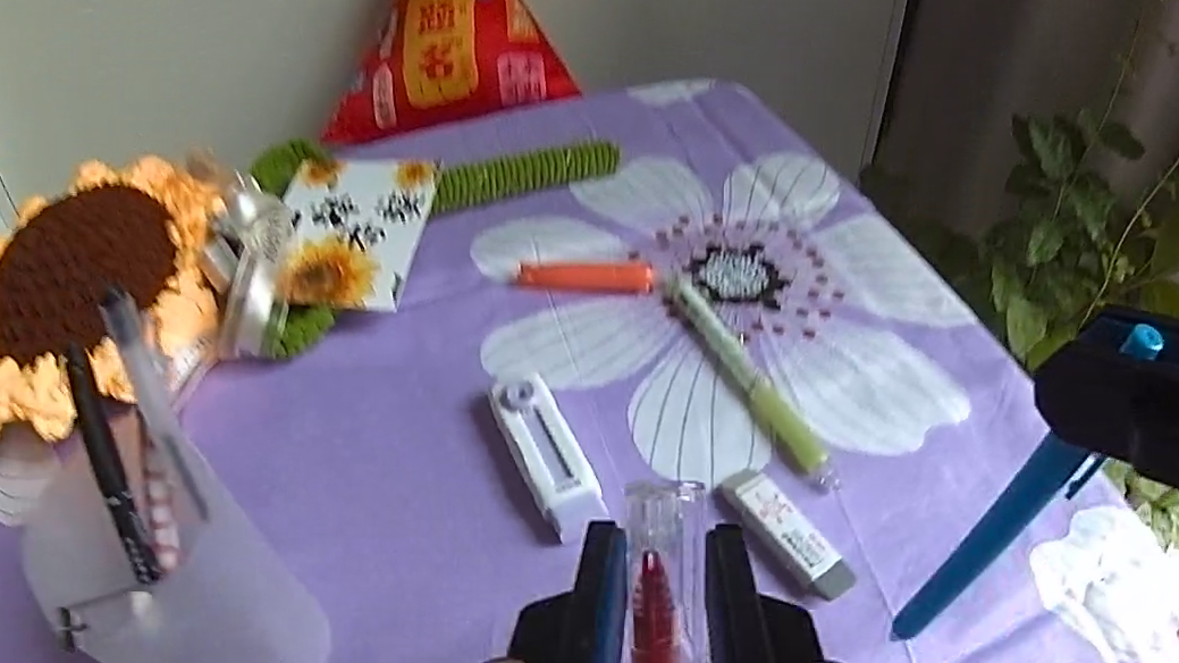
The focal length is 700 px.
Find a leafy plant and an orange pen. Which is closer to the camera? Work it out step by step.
Leafy plant: at (1125, 229), depth ≈ 50.3 cm
Orange pen: at (583, 278), depth ≈ 33.9 cm
Compare the depths: 33.9 < 50.3
Closer to the camera: orange pen
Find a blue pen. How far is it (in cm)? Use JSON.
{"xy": [993, 542], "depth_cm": 13.7}
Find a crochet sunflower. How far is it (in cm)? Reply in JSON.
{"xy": [78, 298], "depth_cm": 24.5}
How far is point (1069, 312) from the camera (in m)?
0.535
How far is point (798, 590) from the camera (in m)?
0.245
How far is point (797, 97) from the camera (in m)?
0.816
